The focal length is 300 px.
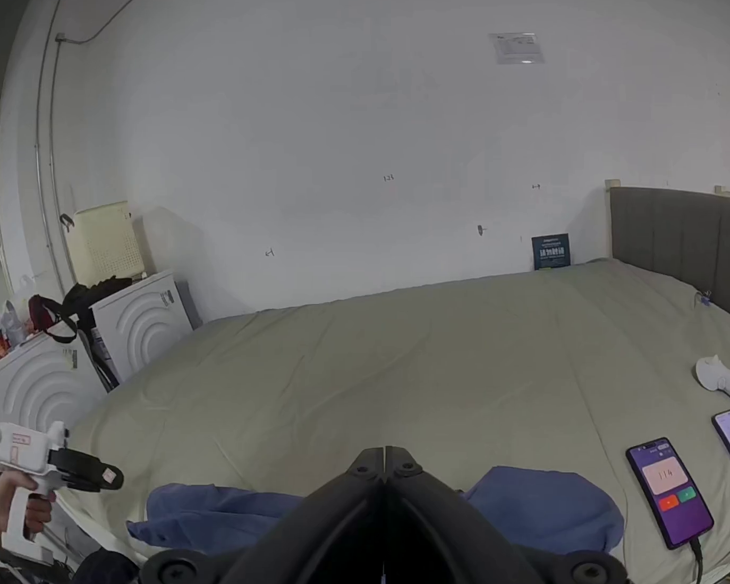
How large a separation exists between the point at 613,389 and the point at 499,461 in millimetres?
256

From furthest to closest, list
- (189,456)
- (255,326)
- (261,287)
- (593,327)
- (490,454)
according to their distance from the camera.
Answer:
(261,287) → (255,326) → (593,327) → (189,456) → (490,454)

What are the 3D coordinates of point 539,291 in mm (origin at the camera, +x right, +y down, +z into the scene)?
(550, -12, 851)

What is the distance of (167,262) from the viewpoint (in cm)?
163.8

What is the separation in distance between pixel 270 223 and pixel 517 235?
3.726 ft

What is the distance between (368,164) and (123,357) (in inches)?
55.05

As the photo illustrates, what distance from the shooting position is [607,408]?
349 mm

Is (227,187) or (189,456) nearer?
(189,456)

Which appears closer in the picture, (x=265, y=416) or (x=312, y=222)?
(x=265, y=416)

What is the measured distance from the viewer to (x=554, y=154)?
102.6 centimetres

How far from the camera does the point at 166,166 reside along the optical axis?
56.71 inches

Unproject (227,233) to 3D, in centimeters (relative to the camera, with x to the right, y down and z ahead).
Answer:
(-72.2, -32.1, 147.9)

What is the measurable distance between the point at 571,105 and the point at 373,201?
988 millimetres

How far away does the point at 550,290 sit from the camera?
0.832 m

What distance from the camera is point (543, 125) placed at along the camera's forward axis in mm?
1000

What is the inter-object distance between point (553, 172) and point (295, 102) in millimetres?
1167

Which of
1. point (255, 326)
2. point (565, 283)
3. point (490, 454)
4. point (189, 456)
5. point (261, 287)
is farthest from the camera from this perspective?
point (261, 287)

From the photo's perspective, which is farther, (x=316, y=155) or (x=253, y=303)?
(x=253, y=303)

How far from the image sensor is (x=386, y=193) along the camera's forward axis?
1.248 metres

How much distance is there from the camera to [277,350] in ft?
2.944

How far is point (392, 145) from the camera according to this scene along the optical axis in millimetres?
1181

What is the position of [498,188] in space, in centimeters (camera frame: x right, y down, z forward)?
(54.5, -44.3, 113.7)

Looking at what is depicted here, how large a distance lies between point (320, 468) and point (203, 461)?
25.2 cm
